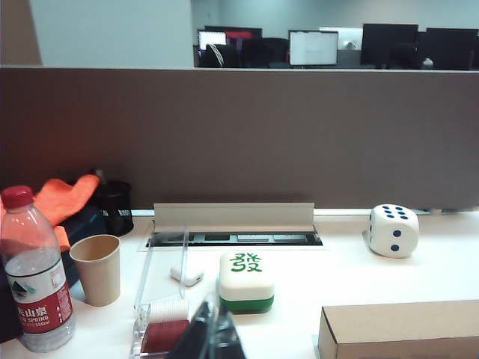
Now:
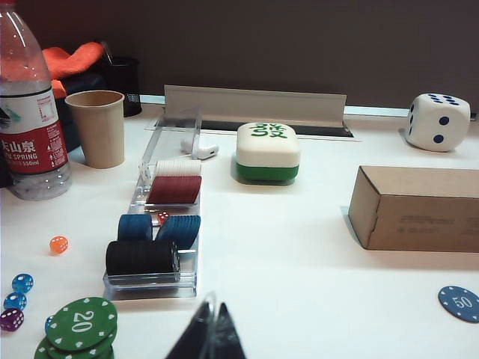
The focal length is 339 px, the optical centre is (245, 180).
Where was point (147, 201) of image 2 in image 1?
[143, 350]
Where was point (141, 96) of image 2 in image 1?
[133, 211]
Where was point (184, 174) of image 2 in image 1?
[174, 319]
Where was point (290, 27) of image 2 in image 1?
[261, 151]
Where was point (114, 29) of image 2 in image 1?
[108, 160]
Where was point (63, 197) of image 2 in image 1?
[68, 345]
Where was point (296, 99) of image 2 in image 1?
[270, 209]
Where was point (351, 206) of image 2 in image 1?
[319, 339]
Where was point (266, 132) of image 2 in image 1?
[243, 266]
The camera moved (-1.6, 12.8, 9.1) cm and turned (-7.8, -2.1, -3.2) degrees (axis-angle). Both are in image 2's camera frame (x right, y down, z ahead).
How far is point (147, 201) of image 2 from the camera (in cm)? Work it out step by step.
In image 1: (143, 350)
Lens distortion: small
With the camera's turn undone = (143, 350) rotated by (7.8, 2.1, 3.2) degrees = (154, 289)
Disparity in y = 289 - 201 = 88 px
Pixels from centre = 289 - 180 = 109 px
Depth = (focal length × move down - pixels from centre × move ahead) / disparity = (339 × 12.8 - 109 × 9.1) / 88 = (4339.2 - 991.9) / 88 = 3347.3 / 88 = 38.0 cm
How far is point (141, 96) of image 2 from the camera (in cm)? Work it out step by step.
In image 1: (133, 211)
Lens distortion: small
With the camera's turn undone = (133, 211) rotated by (7.8, 2.1, 3.2) degrees = (147, 159)
Disparity in y = 159 - 96 = 63 px
Pixels from centre = 159 - 180 = -21 px
Depth = (focal length × move down - pixels from centre × move ahead) / disparity = (339 × 12.8 - (-21) × 9.1) / 63 = (4339.2 - (-191.1)) / 63 = 4530.3 / 63 = 71.9 cm
